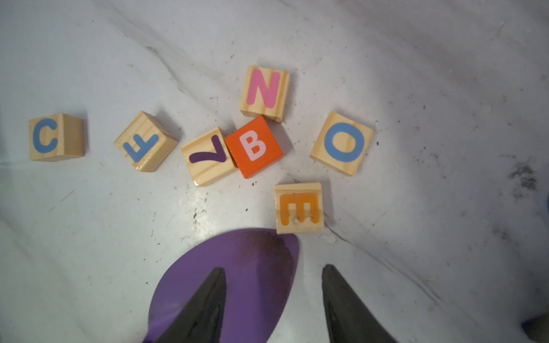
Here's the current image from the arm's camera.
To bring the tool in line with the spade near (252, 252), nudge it left.
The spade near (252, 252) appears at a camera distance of 12 cm.
